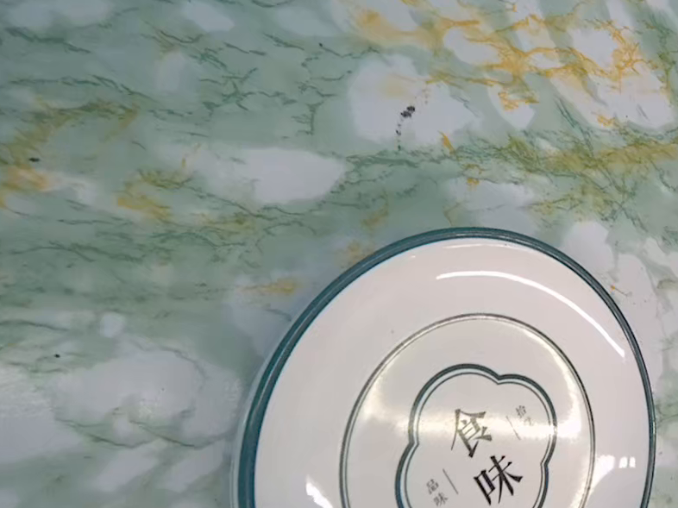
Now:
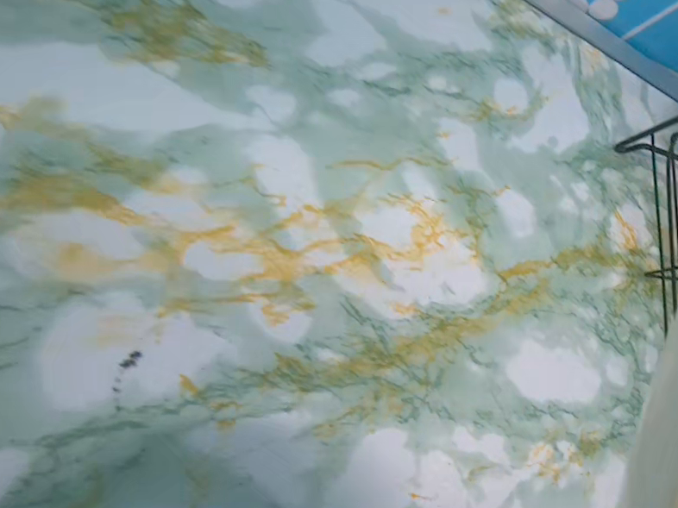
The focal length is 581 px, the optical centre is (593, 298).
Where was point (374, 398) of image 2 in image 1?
[581, 192]
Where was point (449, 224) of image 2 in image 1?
[643, 54]
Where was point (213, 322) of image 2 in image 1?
[463, 96]
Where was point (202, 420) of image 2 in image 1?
[455, 174]
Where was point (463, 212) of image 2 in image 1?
[655, 46]
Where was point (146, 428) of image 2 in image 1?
[417, 169]
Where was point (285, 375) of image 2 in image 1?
[514, 154]
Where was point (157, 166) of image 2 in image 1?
out of view
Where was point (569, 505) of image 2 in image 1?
out of view
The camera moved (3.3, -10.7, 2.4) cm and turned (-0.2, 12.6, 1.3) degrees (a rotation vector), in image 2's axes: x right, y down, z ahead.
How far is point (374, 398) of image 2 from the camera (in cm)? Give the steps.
Match in image 1: (581, 192)
Lens distortion: small, but non-square pixels can throw off triangulation
Depth by eye: about 30.4 cm
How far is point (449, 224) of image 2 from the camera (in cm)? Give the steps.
Match in image 1: (643, 54)
Lens distortion: small, but non-square pixels can throw off triangulation
Depth by eye: about 34.8 cm
